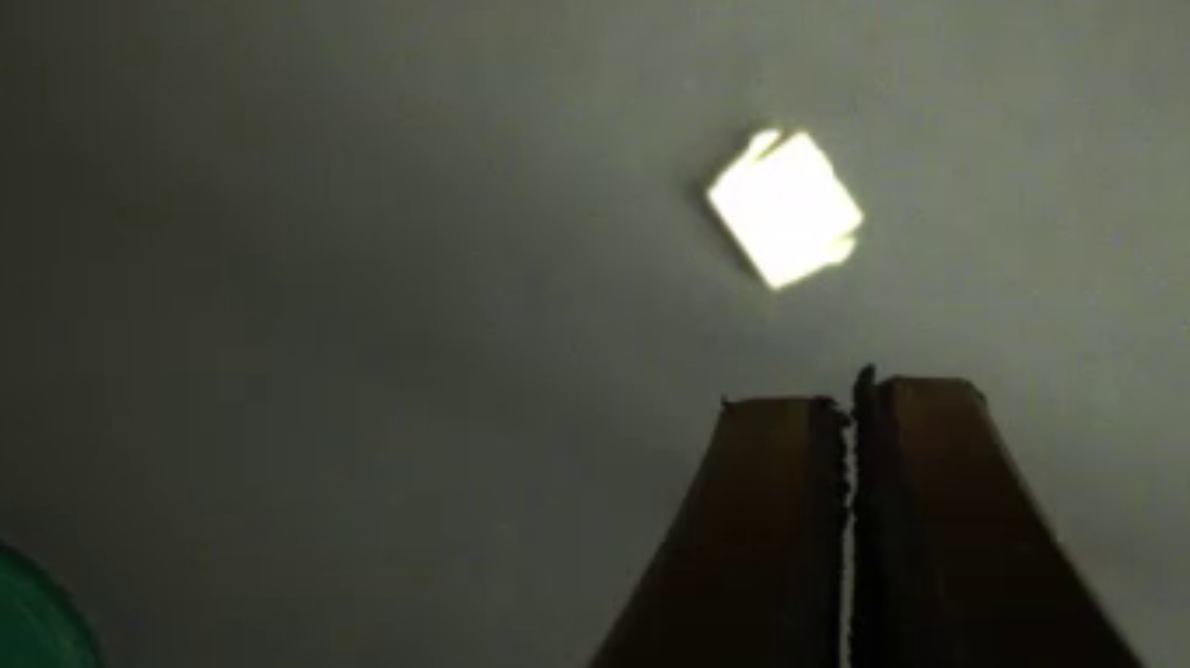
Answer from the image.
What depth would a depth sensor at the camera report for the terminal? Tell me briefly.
Along the camera's viewing axis, the terminal is 15.0 inches out.
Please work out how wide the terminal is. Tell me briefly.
Measured across, the terminal comes to 0.9 inches.
